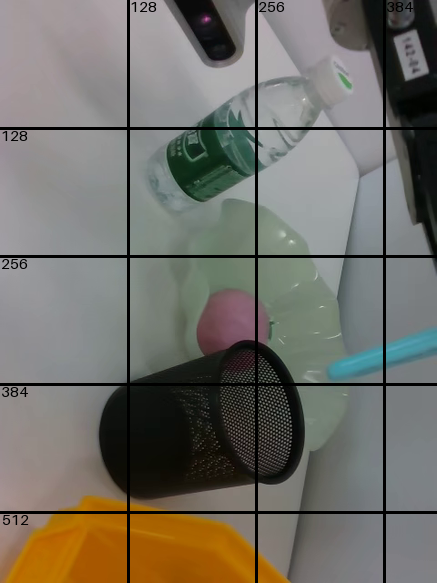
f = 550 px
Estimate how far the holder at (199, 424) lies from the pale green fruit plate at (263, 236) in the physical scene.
I get 25.4 centimeters.
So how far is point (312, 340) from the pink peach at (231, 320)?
Around 14.8 centimeters, point to point.
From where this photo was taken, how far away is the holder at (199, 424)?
30.1 centimeters.
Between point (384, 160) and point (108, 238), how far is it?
About 61.5 centimeters.
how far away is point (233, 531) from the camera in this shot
I'd say 24.6 centimeters.
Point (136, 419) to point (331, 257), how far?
Best guess: 45.2 centimeters.
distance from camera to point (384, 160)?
I'd estimate 89.1 centimeters.
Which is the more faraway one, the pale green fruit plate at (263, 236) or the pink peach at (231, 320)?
The farther one is the pale green fruit plate.
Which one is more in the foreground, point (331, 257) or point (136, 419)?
It's point (136, 419).
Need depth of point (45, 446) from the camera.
32.3 centimeters, roughly.
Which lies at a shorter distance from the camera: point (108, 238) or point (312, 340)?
Should be point (108, 238).
